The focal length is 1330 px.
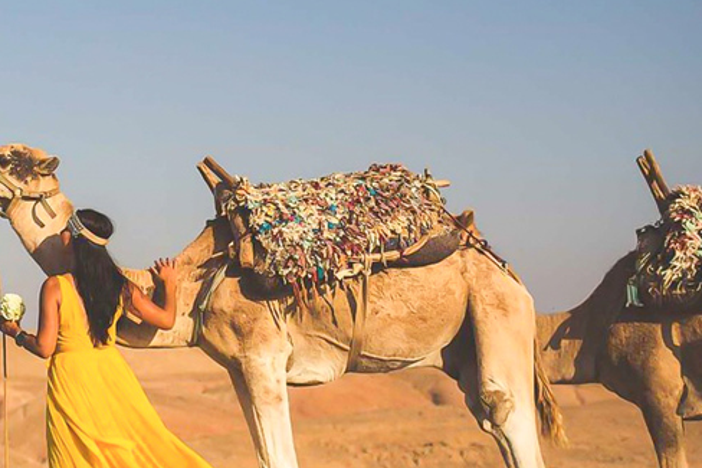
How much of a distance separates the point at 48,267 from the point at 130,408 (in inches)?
47.3

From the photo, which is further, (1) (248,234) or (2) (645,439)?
(2) (645,439)

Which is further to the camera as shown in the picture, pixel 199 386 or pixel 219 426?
pixel 199 386

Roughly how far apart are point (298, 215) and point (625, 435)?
14294 mm

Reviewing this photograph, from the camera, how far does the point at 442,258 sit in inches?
378

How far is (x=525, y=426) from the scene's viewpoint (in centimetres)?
936

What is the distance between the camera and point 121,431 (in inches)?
333

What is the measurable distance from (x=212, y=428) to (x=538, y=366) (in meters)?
16.2

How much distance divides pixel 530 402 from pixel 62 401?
3.28 m

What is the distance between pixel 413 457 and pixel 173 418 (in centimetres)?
731

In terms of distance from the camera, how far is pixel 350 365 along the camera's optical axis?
9.69 m

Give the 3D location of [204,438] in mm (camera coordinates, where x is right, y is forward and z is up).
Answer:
(-2348, 21299, -3285)

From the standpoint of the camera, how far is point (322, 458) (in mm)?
19843

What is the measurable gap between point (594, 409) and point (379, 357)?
16097mm

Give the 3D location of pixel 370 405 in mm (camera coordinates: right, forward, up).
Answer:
(444, 30366, -3917)

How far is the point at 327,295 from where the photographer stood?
9345 millimetres

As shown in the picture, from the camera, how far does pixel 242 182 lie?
9378 mm

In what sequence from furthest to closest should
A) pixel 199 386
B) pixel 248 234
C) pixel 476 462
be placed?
pixel 199 386 > pixel 476 462 > pixel 248 234

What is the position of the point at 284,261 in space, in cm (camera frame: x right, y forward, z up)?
(-45, 895, -18)

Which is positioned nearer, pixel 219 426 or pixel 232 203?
pixel 232 203

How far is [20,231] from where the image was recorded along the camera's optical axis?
902 centimetres

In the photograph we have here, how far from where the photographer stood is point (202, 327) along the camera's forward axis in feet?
30.3

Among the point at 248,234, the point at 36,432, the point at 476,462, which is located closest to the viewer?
the point at 248,234
